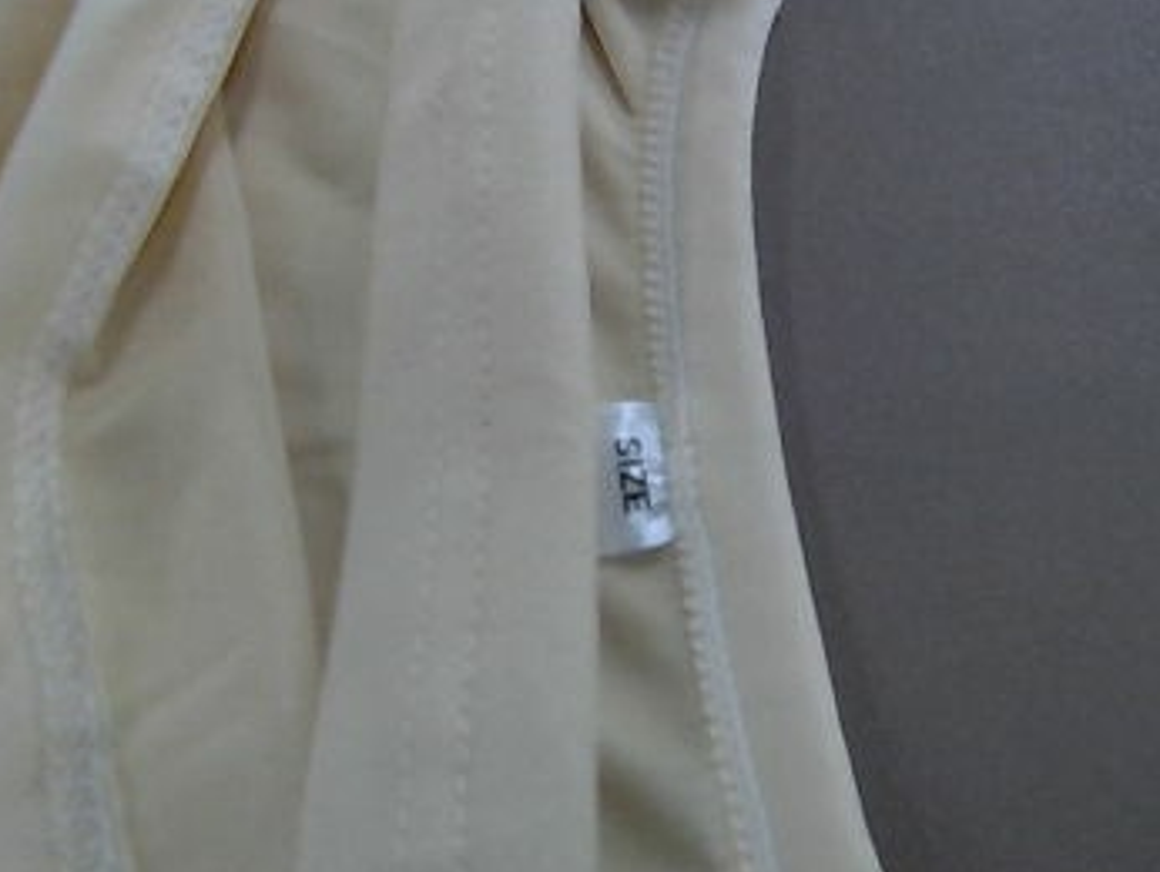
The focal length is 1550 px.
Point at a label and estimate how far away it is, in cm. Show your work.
Location: (631, 441)
Edges: (636, 404), (636, 551)
Apparent size = 551 - 404 = 147 px
Actual size ~ 1.9 cm
Distance = focal length * actual size / apparent size = 1550 * 1.9 / 147 = 20.0 cm
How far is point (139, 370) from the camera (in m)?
0.20
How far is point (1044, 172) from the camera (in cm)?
21.7
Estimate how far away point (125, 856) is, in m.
0.18
